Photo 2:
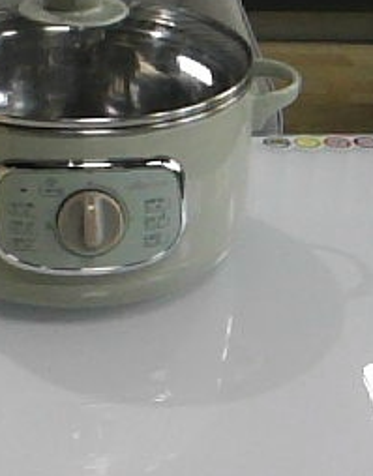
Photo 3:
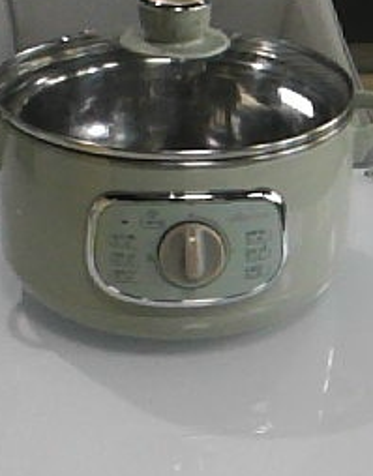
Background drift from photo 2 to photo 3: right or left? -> right
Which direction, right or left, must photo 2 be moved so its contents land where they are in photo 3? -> right
